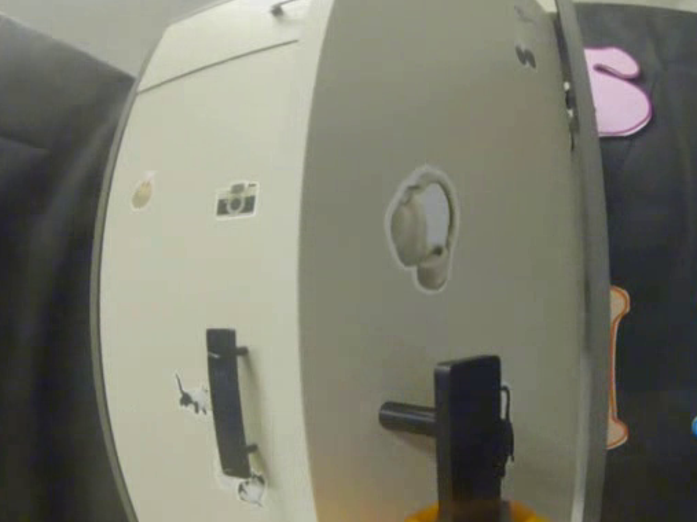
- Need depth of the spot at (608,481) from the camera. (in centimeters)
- 54.4 cm.
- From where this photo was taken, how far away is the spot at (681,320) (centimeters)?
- 51.7 cm.
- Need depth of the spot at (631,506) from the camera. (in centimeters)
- 52.3 cm.
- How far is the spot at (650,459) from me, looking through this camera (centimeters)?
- 51.8 cm.
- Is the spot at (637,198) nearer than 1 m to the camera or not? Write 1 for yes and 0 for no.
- 1
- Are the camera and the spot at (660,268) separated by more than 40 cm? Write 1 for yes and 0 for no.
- 1
